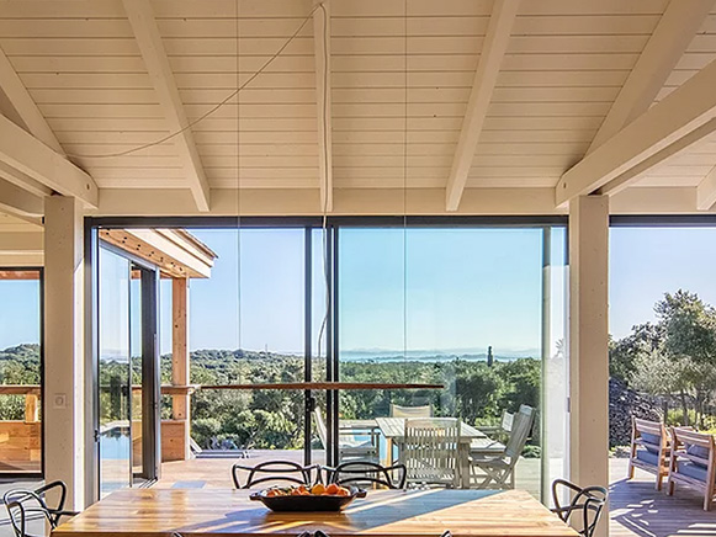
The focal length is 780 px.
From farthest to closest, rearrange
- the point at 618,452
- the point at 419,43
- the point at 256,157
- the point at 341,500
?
the point at 618,452 > the point at 256,157 > the point at 419,43 > the point at 341,500

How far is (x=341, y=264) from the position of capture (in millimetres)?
5867

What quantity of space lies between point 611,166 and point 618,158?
0.33 ft

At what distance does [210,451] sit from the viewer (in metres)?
5.99

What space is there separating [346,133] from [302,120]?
0.32 meters

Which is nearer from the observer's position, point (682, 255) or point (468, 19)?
point (468, 19)

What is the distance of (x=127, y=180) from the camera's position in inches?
215

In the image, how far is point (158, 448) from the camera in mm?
6242

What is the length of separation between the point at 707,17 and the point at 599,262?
6.07 ft

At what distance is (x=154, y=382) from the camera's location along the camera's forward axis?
6.27 metres

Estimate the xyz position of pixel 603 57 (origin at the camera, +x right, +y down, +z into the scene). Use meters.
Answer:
(1.27, -1.08, 4.25)

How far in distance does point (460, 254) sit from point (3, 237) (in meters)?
4.32

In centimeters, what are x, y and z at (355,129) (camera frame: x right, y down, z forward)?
(-3, -84, 497)

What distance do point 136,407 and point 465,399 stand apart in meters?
2.60

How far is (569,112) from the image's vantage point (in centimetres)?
474

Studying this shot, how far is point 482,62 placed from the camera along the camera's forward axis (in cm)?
410

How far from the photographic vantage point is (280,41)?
4.14 meters

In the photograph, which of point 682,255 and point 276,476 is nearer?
point 276,476

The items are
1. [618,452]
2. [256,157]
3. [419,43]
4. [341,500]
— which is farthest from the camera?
[618,452]

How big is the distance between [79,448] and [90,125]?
6.98 feet

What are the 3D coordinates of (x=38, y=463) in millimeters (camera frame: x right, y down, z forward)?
(-3619, 2222, 8571)

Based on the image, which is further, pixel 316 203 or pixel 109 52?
pixel 316 203

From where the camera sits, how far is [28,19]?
154 inches
